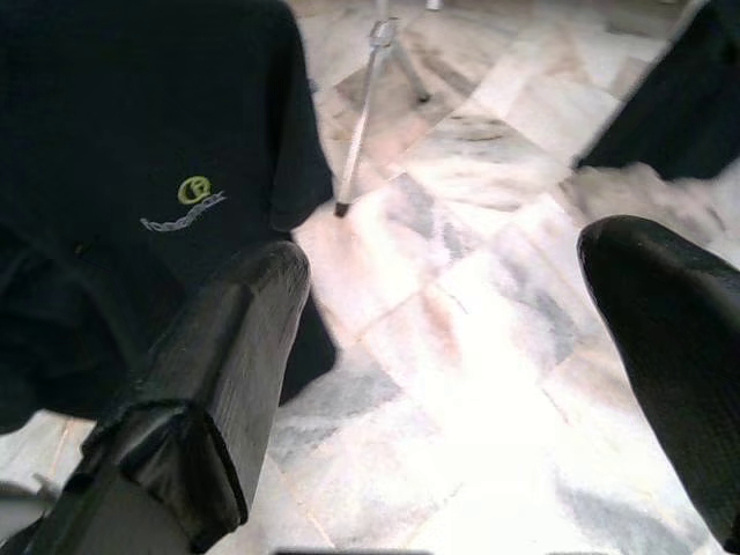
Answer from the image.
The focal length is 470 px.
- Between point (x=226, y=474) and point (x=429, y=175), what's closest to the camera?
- point (x=226, y=474)
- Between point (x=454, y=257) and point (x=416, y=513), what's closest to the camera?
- point (x=416, y=513)
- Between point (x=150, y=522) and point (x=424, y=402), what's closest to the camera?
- point (x=150, y=522)
